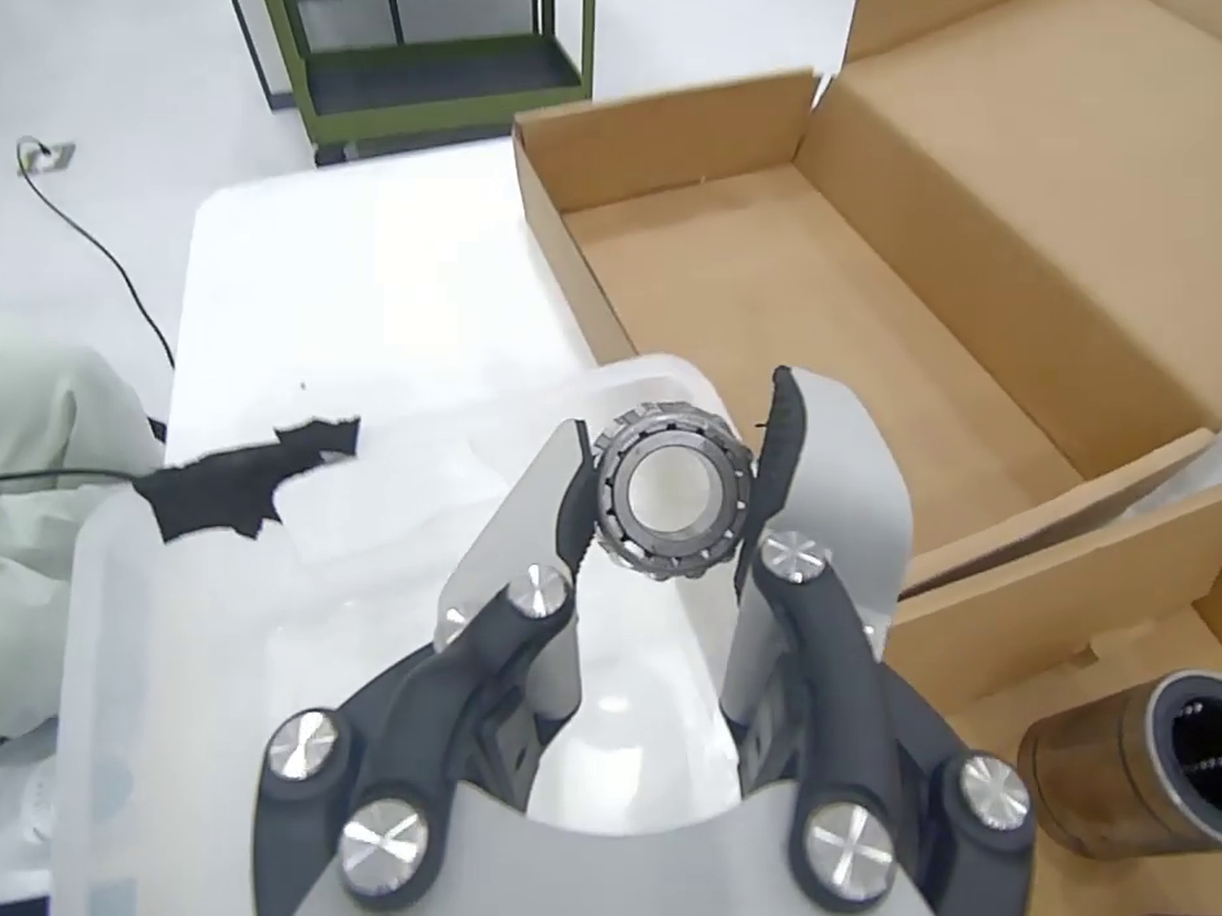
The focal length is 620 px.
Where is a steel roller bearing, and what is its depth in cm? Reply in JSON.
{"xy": [691, 549], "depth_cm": 12.0}
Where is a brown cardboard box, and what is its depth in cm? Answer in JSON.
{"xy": [1099, 161], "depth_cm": 32.0}
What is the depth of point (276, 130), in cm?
146.3
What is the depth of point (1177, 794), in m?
0.159
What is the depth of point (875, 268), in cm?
38.2
